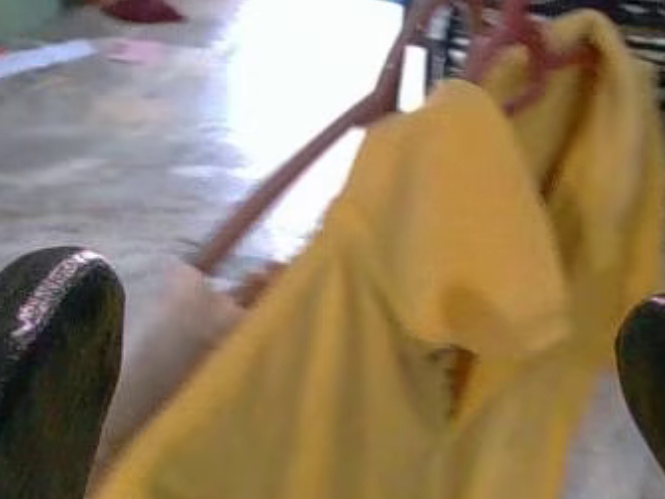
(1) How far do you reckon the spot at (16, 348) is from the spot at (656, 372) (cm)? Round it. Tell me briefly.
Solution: Just about 7 cm.
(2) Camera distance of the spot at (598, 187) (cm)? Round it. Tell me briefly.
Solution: It's about 37 cm away.
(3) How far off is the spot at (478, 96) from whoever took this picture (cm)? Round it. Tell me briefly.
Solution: Looks like 27 cm.
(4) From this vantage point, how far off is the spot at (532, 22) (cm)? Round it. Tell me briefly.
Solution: I'd say 31 cm.
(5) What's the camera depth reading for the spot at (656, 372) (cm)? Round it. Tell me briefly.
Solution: The spot at (656, 372) sits about 10 cm away.
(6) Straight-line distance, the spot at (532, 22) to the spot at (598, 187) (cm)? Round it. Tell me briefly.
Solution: It comes to 9 cm.
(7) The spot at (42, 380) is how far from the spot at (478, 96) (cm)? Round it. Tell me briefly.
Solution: Around 21 cm, point to point.
